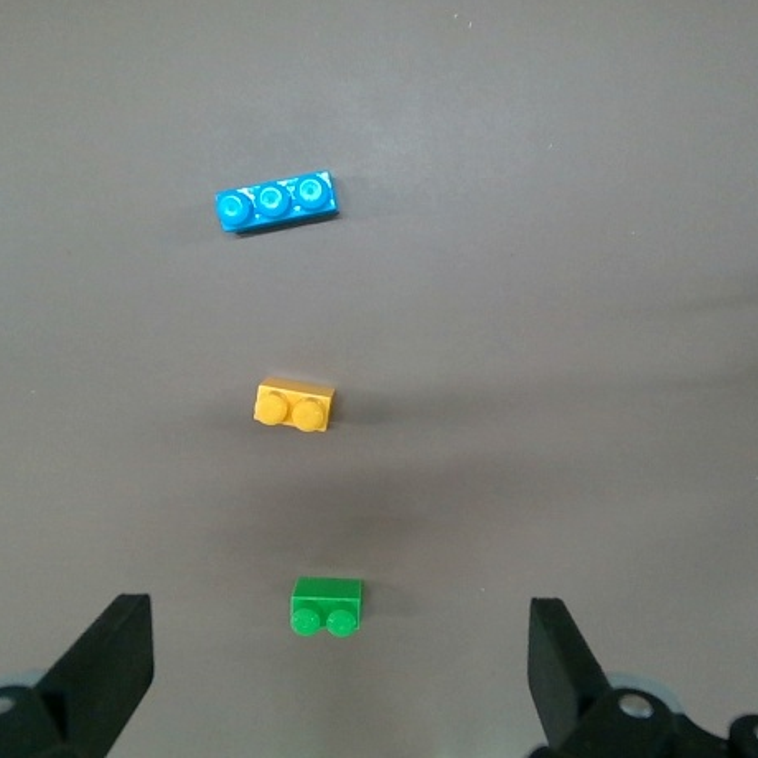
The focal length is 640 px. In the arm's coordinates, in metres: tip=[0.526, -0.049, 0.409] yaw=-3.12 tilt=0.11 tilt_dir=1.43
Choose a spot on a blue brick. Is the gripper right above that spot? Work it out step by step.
Blue brick: at (300, 198)
Spot straight below the gripper: (381, 345)
Error right in the picture ≈ -0.059 m
Error up in the picture ≈ 0.127 m
Picture right, in the arm's axes = (cos(yaw), sin(yaw)) = (cos(-3.12), sin(-3.12)) = (-1.000, -0.022)
Picture up, in the arm's axes = (-sin(yaw), cos(yaw)) = (0.022, -1.000)
Move = error right · picture right + error up · picture up = -0.059 · (-1.000, -0.022) + 0.127 · (0.022, -1.000) = (0.062, -0.126) m
Goal = tip + move = (0.526, -0.049) + (0.062, -0.126) = (0.588, -0.175) m
Distance to move = √(0.062² + (-0.126)²) = 0.140 m
Lined up (within 0.02 m)? 0.140 ≥ 0.02, so no
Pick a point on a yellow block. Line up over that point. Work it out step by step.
Yellow block: at (285, 402)
Spot straight below the gripper: (381, 345)
Error right in the picture ≈ -0.081 m
Error up in the picture ≈ -0.039 m
Picture right, in the arm's axes = (cos(yaw), sin(yaw)) = (cos(-3.12), sin(-3.12)) = (-1.000, -0.022)
Picture up, in the arm's axes = (-sin(yaw), cos(yaw)) = (0.022, -1.000)
Move = error right · picture right + error up · picture up = -0.081 · (-1.000, -0.022) + (-0.039) · (0.022, -1.000) = (0.080, 0.041) m
Goal = tip + move = (0.526, -0.049) + (0.080, 0.041) = (0.606, -0.008) m
Distance to move = √(0.080² + 0.041²) = 0.090 m
Lined up before moving (within 0.02 m)? 0.090 ≥ 0.02, so no
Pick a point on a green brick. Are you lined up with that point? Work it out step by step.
Green brick: at (322, 600)
Spot straight below the gripper: (381, 345)
Error right in the picture ≈ -0.059 m
Error up in the picture ≈ -0.228 m
Picture right, in the arm's axes = (cos(yaw), sin(yaw)) = (cos(-3.12), sin(-3.12)) = (-1.000, -0.022)
Picture up, in the arm's axes = (-sin(yaw), cos(yaw)) = (0.022, -1.000)
Move = error right · picture right + error up · picture up = -0.059 · (-1.000, -0.022) + (-0.228) · (0.022, -1.000) = (0.054, 0.229) m
Goal = tip + move = (0.526, -0.049) + (0.054, 0.229) = (0.580, 0.180) m
Distance to move = √(0.054² + 0.229²) = 0.235 m
Lined up (within 0.02 m)? 0.235 ≥ 0.02, so no
